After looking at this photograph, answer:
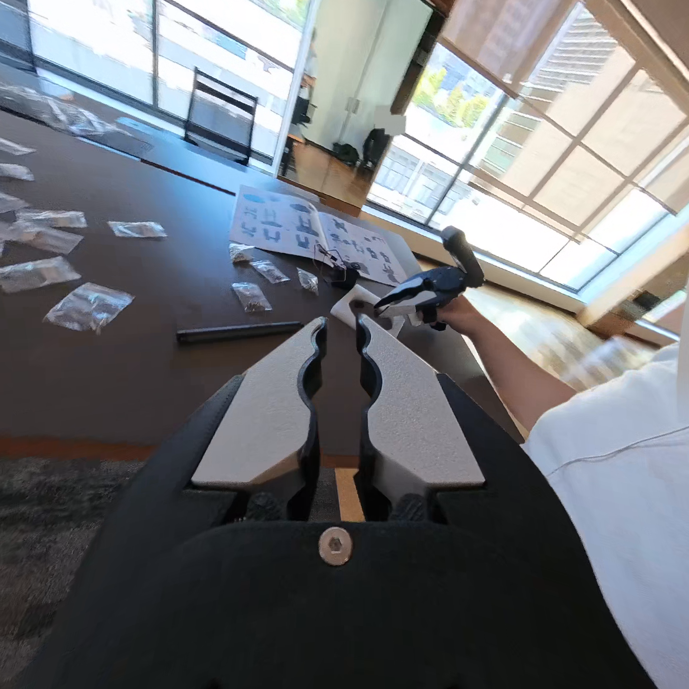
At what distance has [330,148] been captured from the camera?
8.990 feet

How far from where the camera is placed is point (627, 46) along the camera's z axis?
2.927 meters

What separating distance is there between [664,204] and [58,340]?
6.648 m

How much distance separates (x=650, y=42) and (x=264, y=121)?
12.848ft

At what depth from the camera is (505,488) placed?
0.205ft

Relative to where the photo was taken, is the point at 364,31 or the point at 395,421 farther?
the point at 364,31

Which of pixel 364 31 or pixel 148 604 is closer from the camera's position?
pixel 148 604

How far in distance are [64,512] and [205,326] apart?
43.80 inches

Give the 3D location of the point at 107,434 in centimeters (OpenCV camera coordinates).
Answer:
(-19.3, 7.3, 23.5)

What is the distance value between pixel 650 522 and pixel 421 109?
3.990m

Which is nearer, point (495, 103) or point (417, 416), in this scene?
point (417, 416)

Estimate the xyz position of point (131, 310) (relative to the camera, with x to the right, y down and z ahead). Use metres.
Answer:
(-0.240, -0.039, 0.327)

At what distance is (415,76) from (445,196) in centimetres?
162.7

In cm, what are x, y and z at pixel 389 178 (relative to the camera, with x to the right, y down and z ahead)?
(57.2, -208.8, 364.4)

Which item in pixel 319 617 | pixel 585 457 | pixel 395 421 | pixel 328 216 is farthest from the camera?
pixel 328 216

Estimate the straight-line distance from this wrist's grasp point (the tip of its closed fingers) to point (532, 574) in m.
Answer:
0.121

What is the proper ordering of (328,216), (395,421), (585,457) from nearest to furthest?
1. (395,421)
2. (585,457)
3. (328,216)

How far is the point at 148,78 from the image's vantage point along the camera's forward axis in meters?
2.713

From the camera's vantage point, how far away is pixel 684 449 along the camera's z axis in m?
0.287

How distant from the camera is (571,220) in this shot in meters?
4.332

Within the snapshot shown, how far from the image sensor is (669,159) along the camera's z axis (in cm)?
379.4

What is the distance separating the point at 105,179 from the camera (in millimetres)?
484

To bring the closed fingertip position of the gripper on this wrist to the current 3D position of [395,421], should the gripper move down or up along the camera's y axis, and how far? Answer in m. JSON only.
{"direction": "down", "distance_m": 0.035}

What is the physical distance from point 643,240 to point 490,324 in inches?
249.70

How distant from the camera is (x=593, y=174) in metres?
3.883

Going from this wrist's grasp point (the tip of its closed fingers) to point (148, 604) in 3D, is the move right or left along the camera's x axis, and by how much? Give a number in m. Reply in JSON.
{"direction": "left", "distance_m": 0.029}

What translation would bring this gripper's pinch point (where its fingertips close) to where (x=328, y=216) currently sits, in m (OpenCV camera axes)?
(-0.043, -0.328, 0.622)
